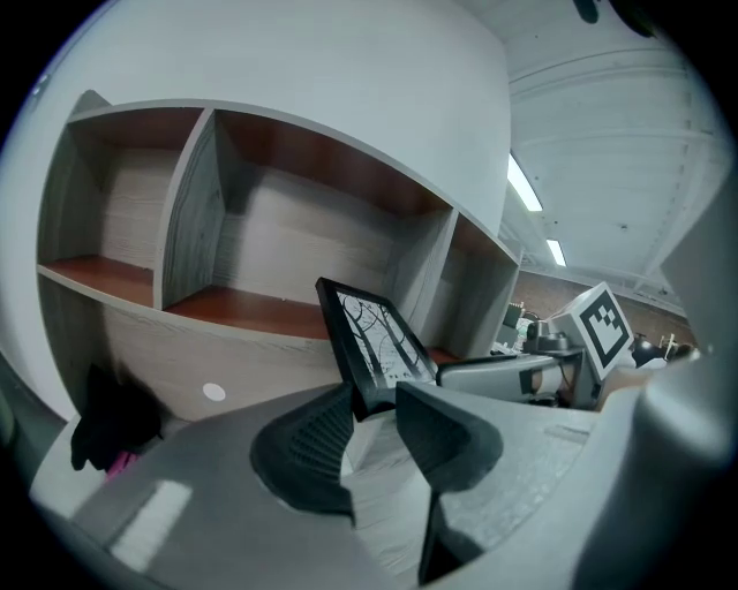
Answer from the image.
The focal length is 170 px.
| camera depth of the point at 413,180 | 0.178m |
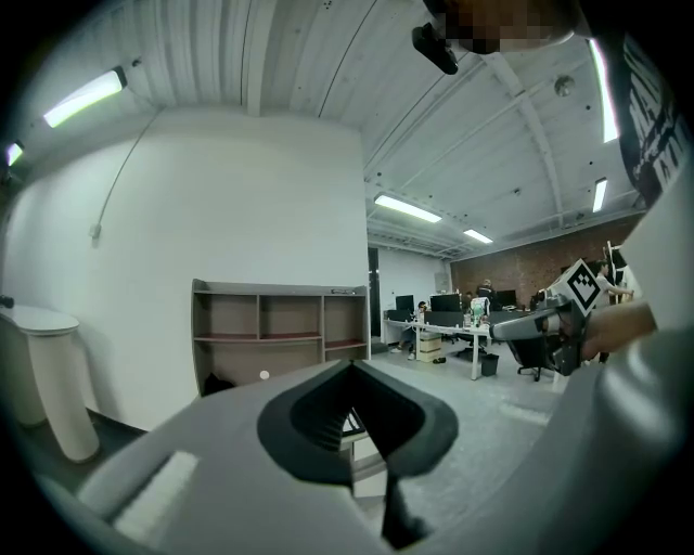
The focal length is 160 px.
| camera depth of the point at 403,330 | 3.645m |
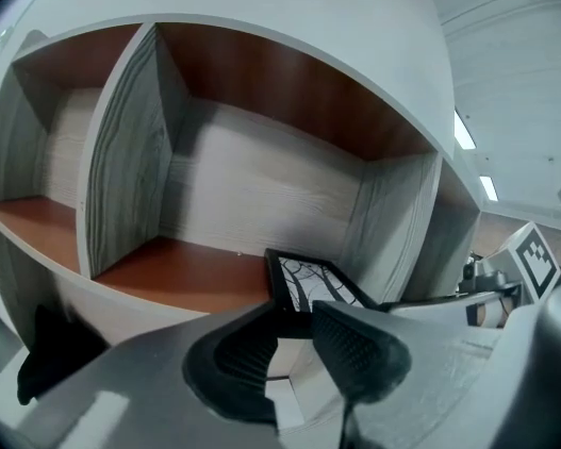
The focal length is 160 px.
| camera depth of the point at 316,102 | 0.141m |
